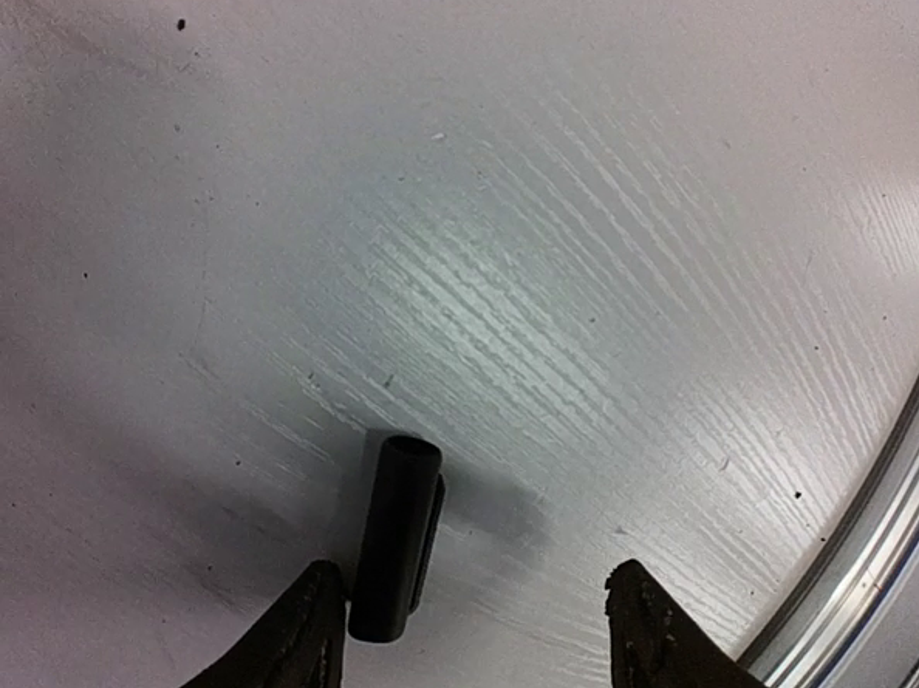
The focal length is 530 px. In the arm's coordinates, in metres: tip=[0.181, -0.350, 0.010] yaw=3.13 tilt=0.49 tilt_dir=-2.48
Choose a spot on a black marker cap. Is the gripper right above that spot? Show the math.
Black marker cap: at (396, 535)
Spot straight below the gripper: (463, 554)
Error right in the image ≈ -0.016 m
Error up in the image ≈ 0.013 m
Image right, in the arm's axes = (cos(yaw), sin(yaw)) = (cos(3.13), sin(3.13)) = (-1.000, 0.012)
Image up, in the arm's axes = (-sin(yaw), cos(yaw)) = (-0.012, -1.000)
Move = error right · image right + error up · image up = -0.016 · (-1.000, 0.012) + 0.013 · (-0.012, -1.000) = (0.016, -0.013) m
New position = tip + move = (0.181, -0.350) + (0.016, -0.013) = (0.197, -0.363) m
Distance to move = √(0.016² + (-0.013)²) = 0.021 m
Lined up (within 0.02 m)? 0.021 ≥ 0.02, so no
